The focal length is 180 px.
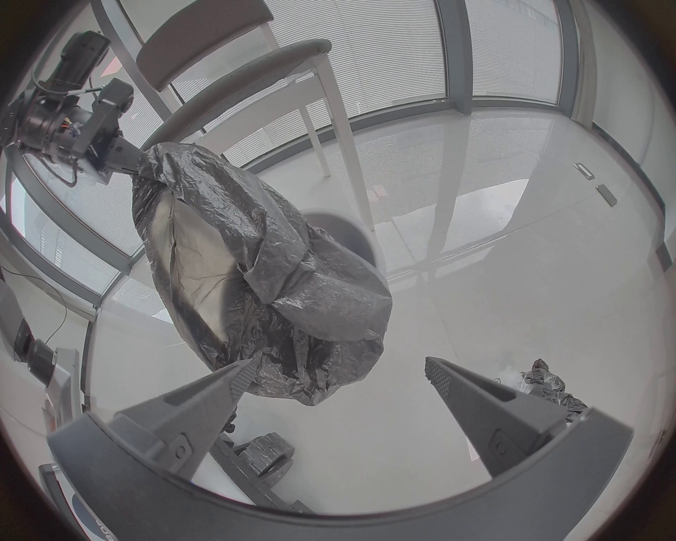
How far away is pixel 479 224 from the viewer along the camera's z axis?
1.355ft

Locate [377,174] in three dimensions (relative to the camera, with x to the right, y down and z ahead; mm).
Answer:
(152, -362, 625)

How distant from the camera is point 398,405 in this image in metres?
0.295

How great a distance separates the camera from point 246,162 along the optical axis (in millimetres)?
930

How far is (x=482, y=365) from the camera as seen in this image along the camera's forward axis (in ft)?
0.902

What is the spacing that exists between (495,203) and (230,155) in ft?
4.260

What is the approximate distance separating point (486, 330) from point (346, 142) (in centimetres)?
46.4

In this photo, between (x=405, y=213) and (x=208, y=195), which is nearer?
(x=208, y=195)

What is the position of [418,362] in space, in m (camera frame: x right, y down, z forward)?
(0.163, 0.182, 0.324)

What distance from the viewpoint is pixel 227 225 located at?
0.306 feet

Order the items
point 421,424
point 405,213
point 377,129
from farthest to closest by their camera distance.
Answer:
point 377,129
point 405,213
point 421,424

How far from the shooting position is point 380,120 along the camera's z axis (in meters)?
0.824

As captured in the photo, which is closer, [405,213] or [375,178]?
[405,213]

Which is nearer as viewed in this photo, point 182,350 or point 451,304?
point 451,304

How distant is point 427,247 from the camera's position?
0.433 m

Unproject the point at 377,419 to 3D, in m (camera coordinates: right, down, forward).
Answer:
(0.079, 0.291, 0.292)

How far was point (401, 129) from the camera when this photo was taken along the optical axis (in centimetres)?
76.8

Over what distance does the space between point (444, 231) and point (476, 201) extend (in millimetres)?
170

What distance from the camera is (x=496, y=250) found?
367 millimetres

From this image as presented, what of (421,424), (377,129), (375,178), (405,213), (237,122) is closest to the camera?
(237,122)

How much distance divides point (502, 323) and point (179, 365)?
981 mm

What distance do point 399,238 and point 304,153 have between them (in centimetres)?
78.3

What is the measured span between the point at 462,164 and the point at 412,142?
0.886ft
